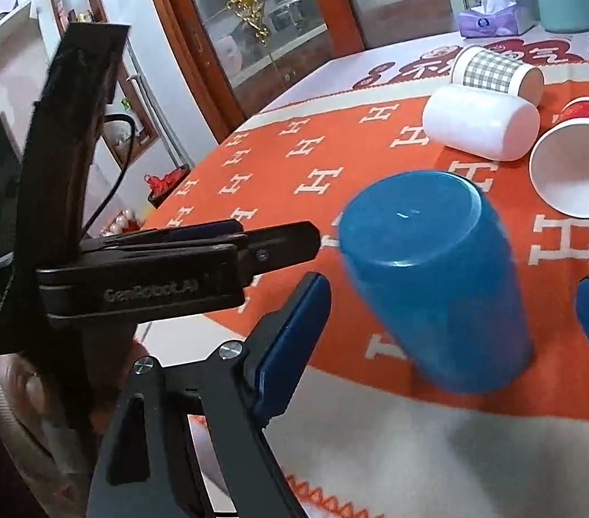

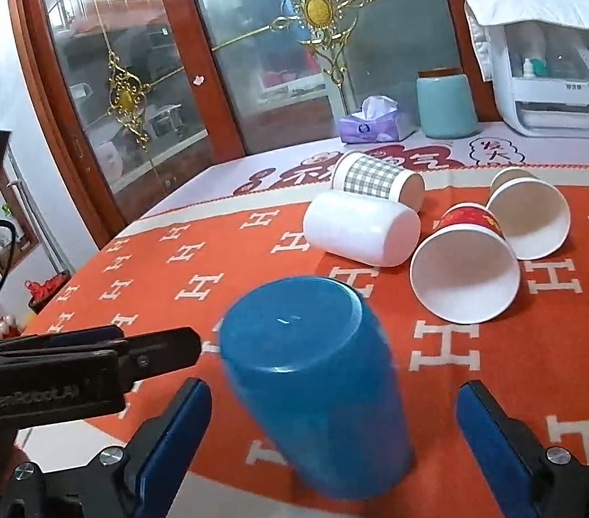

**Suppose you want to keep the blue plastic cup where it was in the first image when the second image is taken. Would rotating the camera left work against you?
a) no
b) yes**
a) no

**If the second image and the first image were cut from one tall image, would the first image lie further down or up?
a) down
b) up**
a) down

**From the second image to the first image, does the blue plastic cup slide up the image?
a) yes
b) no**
a) yes

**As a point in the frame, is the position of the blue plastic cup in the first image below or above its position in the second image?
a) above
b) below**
a) above

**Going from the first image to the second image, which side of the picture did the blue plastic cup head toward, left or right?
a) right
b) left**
b) left

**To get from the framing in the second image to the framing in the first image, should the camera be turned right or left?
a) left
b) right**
a) left

